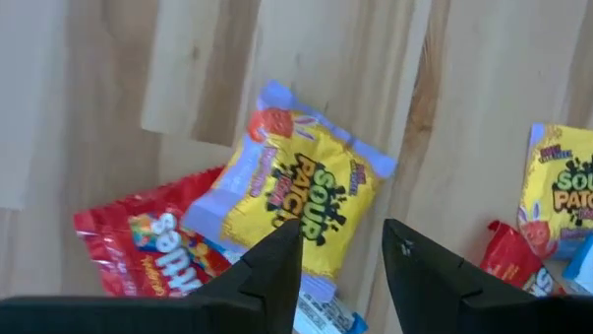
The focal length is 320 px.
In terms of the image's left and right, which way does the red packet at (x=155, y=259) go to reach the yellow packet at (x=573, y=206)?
right
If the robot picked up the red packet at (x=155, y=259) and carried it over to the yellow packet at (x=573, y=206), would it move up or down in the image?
up
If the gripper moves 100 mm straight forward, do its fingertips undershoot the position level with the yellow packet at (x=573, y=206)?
nope
